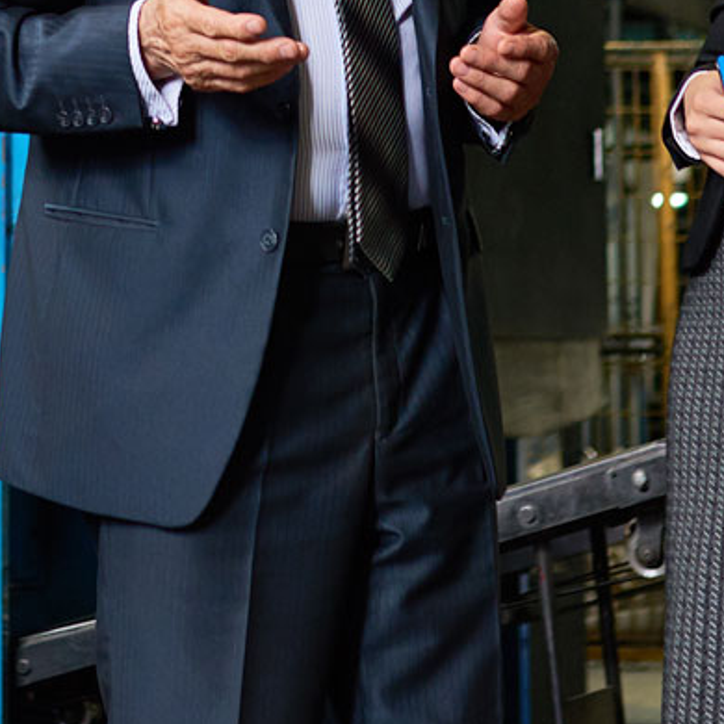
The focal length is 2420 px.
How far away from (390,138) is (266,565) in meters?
0.42

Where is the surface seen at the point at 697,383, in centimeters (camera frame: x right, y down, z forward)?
(32, 2, 231)

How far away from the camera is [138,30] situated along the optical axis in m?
2.16

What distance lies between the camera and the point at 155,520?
2259mm

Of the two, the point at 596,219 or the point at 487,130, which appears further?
the point at 596,219

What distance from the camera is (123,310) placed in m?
2.27

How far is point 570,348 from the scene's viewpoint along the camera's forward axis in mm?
5585

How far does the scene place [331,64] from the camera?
7.51 ft

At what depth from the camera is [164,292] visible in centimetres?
226

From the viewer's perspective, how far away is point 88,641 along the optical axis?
368 cm

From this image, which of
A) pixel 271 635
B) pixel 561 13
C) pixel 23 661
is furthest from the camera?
pixel 561 13

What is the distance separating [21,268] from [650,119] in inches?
241

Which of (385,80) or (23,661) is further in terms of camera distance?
(23,661)

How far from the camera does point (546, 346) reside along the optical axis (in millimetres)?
5412

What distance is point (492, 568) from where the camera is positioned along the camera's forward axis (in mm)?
2450

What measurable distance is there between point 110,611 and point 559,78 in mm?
3084

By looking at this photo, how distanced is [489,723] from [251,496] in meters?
0.37

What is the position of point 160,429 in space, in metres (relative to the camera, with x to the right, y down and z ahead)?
(-0.19, 0.06, 2.25)

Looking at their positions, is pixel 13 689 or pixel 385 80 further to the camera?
pixel 13 689

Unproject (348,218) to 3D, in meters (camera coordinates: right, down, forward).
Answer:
(-0.01, -0.14, 2.29)

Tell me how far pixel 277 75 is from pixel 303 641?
1.83 feet

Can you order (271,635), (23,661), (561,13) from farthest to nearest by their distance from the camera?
(561,13) → (23,661) → (271,635)

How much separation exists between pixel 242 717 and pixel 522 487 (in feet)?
5.28
